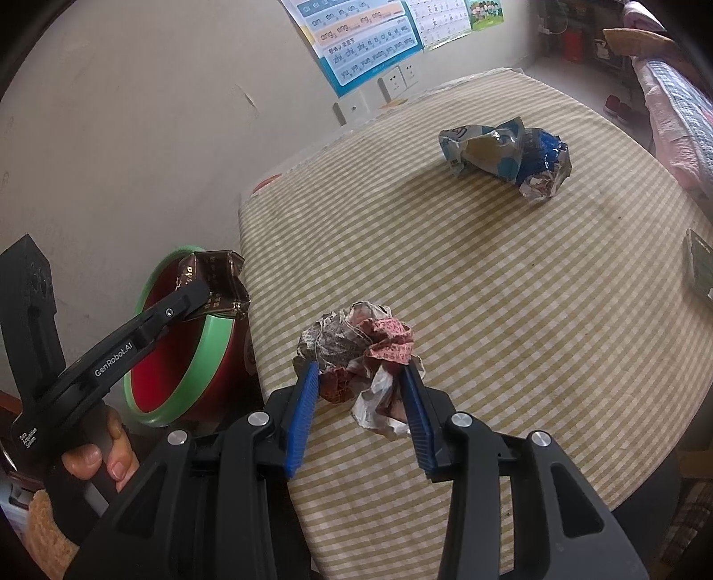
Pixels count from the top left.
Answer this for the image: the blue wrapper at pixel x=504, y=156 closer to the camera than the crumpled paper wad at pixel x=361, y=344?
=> no
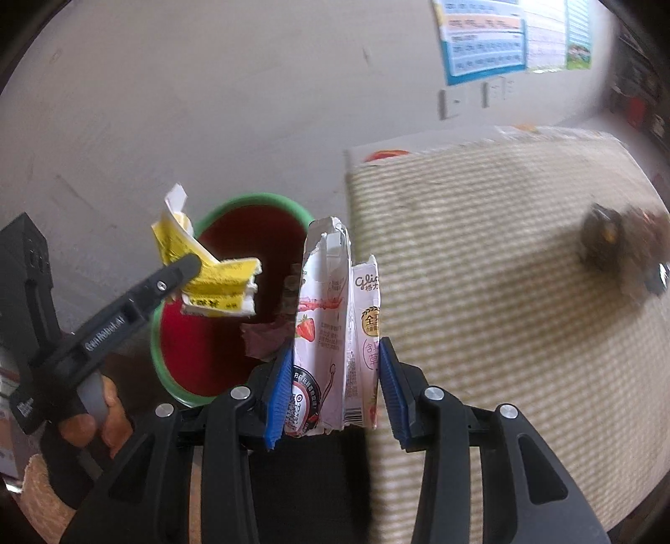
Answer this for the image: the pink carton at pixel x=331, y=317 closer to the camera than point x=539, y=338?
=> yes
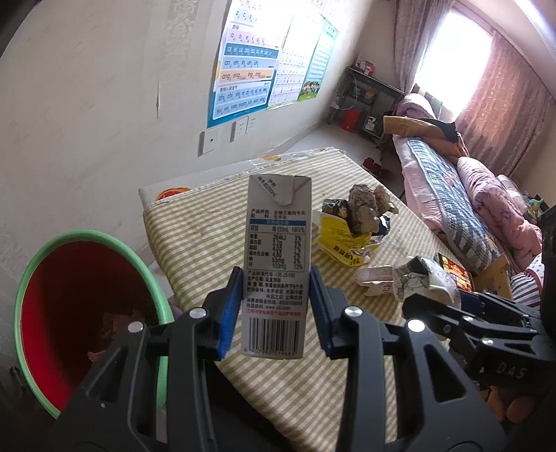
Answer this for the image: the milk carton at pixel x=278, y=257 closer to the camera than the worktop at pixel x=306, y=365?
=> yes
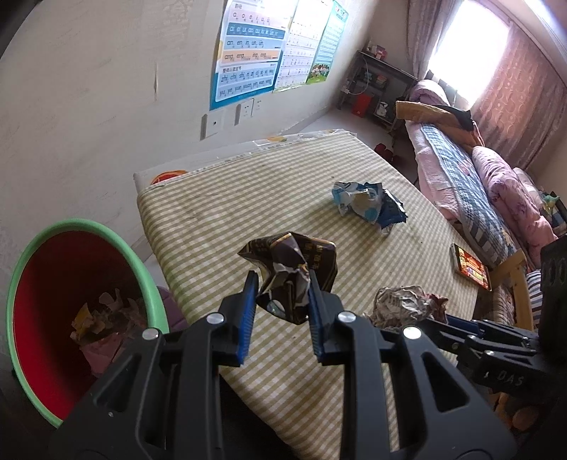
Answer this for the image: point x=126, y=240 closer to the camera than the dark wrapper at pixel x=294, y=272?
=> no
